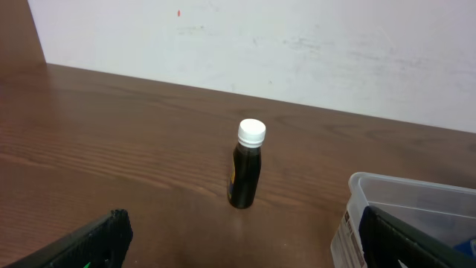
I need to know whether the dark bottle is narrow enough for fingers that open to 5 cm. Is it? Yes
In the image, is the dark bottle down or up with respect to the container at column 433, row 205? Up
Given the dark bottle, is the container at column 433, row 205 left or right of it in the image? Right
